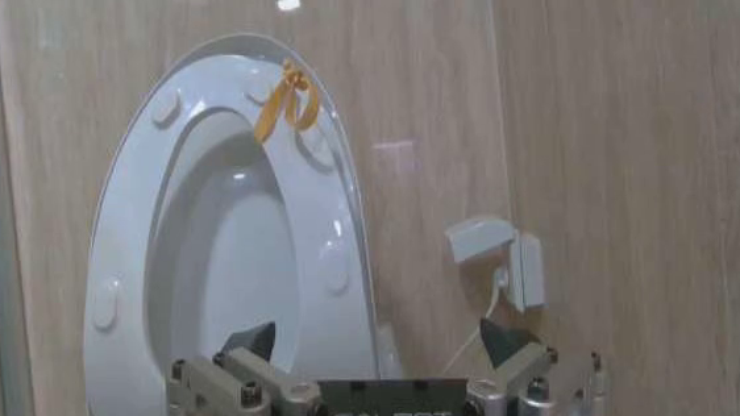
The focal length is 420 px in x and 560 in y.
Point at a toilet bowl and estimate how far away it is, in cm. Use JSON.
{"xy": [225, 233], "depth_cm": 63.7}
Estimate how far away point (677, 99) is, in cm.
40.7
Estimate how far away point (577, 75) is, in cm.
60.2
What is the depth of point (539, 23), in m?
0.72
